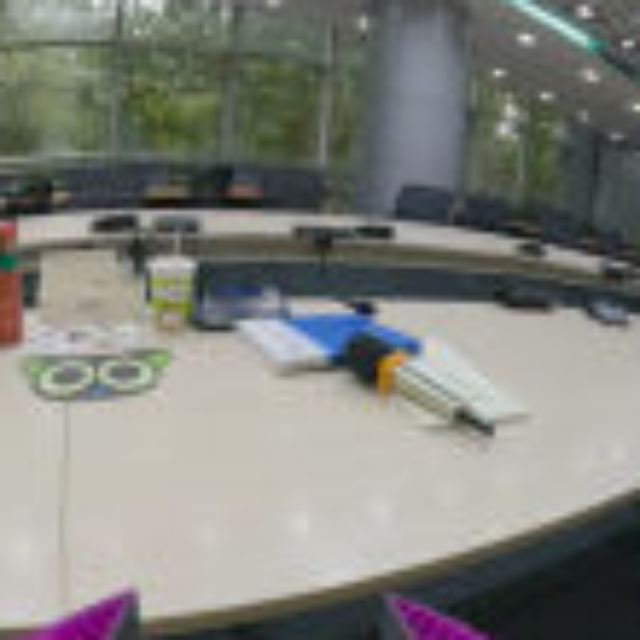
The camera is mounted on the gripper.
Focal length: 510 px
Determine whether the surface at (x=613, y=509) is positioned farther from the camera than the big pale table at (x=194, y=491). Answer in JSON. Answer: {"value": true}
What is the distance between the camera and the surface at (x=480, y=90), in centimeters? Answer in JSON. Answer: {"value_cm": 668.9}
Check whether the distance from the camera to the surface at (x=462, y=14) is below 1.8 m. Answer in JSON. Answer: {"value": false}
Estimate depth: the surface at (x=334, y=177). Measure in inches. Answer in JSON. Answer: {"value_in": 249.3}
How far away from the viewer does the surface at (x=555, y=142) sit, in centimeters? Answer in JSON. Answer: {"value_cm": 771.0}
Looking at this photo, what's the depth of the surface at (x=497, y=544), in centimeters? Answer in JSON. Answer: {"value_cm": 48.2}
